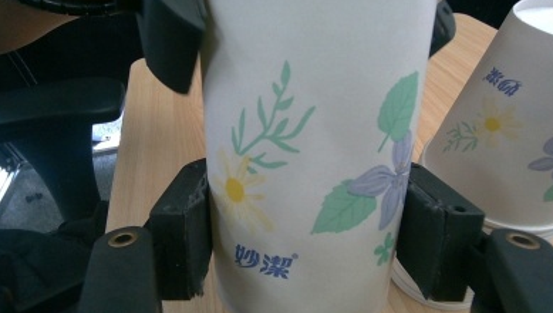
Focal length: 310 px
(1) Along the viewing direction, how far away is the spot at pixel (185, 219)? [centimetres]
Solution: about 7cm
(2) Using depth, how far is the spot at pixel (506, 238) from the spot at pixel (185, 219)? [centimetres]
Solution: about 7cm
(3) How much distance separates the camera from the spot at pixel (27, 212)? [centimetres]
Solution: about 108cm
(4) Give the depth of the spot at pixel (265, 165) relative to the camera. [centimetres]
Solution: about 7cm
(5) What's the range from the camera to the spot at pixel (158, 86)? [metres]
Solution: about 0.43m
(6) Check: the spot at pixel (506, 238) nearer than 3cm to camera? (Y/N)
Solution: N
